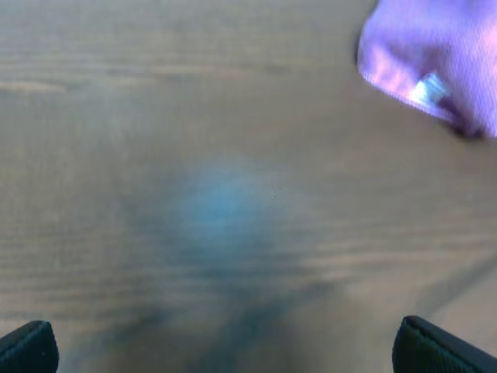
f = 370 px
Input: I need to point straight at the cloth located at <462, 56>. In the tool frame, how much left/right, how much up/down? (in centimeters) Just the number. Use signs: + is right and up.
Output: (16.5, 5.4)
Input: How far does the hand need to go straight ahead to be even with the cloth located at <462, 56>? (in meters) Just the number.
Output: 0.196
